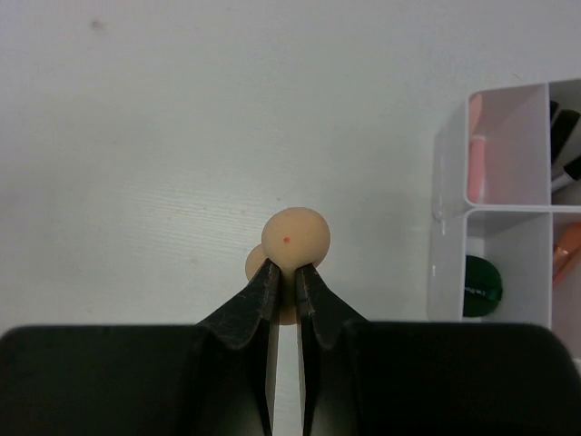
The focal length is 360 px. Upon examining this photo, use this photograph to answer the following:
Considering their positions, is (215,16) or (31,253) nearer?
(31,253)

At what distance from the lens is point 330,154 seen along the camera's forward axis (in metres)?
0.34

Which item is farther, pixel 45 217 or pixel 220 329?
pixel 45 217

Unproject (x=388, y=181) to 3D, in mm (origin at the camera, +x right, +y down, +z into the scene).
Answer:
(95, -33, 335)

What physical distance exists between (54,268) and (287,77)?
28.9 centimetres

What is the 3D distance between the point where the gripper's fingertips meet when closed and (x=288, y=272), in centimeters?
1.6

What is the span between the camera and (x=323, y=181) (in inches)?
13.28

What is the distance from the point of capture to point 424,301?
316 millimetres

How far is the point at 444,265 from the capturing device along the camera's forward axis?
287 mm

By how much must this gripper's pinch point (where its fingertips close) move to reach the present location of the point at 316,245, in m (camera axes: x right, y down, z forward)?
(0.011, -0.010, -0.016)

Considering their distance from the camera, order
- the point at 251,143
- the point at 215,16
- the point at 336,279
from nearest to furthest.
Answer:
the point at 336,279 → the point at 251,143 → the point at 215,16

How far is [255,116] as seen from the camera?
0.35 meters

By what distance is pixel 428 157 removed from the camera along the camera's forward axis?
338 mm

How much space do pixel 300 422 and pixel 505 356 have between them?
315 mm

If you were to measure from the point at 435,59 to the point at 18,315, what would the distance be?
467 millimetres

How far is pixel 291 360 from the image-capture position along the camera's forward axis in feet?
1.02

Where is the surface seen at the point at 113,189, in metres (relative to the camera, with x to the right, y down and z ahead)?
(-0.167, -0.026, 0.342)

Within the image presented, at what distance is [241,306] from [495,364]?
0.07 metres

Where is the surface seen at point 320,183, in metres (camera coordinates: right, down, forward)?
(0.032, -0.031, 0.337)

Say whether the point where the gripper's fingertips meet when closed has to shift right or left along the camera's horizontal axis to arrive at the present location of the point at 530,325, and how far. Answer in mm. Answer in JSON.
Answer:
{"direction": "right", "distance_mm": 23}

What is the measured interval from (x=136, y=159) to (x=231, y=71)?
129 millimetres

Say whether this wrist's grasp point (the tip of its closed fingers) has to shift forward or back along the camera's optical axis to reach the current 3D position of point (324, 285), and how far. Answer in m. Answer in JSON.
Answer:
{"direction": "back", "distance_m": 0.041}

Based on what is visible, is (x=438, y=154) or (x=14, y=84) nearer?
(x=438, y=154)

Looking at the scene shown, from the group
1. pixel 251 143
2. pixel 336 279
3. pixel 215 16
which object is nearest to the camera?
pixel 336 279

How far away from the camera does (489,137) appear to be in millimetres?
328

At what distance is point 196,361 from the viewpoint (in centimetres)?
4.2

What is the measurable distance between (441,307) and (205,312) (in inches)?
7.86
